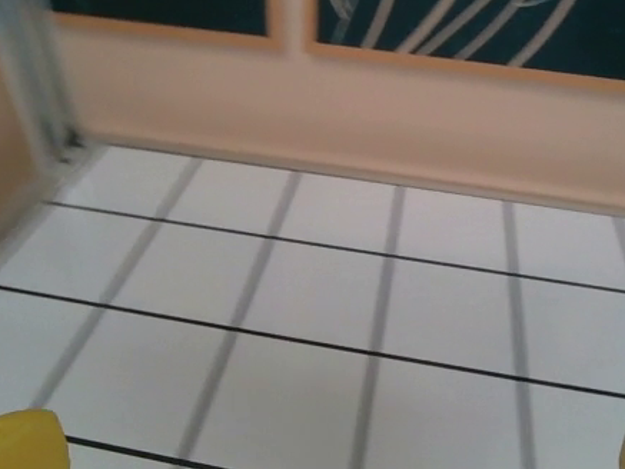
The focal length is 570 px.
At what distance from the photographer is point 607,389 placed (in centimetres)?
36.6

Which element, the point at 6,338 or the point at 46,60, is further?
the point at 46,60

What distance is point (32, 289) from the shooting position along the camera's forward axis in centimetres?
42.8

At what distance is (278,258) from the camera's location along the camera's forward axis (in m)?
0.457

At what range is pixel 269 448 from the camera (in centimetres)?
33.4

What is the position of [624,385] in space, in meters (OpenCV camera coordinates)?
(0.209, 0.101, 0.368)

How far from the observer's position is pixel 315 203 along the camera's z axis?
510 mm

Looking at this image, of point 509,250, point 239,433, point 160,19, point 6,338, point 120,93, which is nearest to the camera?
point 239,433

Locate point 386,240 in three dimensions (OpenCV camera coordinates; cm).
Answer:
(6.3, 0.5, 47.4)

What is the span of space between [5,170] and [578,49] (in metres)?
0.532

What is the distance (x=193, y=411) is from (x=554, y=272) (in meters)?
0.296

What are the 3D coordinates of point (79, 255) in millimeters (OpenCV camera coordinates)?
(-184, 16, 455)

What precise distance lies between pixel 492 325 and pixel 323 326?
0.123 m

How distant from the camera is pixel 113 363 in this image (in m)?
0.378

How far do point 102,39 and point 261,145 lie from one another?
0.182 metres

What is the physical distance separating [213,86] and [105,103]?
127mm

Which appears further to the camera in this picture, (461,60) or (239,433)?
(461,60)

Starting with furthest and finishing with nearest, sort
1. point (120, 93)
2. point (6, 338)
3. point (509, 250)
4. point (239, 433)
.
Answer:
point (120, 93), point (509, 250), point (6, 338), point (239, 433)

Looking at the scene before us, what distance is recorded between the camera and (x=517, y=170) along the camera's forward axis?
54.0 cm

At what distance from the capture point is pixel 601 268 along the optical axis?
453 mm

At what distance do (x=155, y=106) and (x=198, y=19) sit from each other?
0.111 m

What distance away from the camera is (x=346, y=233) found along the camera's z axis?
0.480 metres

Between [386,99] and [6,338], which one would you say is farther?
[386,99]
